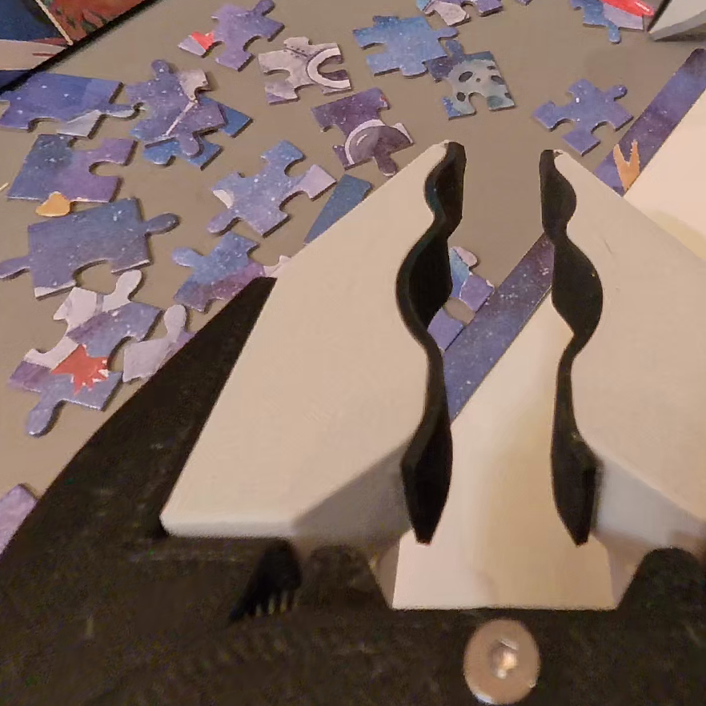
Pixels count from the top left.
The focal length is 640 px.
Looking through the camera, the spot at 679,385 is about 0.074 metres away.
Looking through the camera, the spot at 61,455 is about 0.198 metres away.
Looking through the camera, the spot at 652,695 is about 0.050 metres away.
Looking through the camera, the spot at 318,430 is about 0.079 metres away.
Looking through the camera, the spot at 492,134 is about 0.225 metres away.
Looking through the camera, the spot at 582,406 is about 0.075 metres away.
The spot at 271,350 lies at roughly 0.090 metres from the camera.
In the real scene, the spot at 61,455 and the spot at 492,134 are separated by 0.162 metres, point to point.
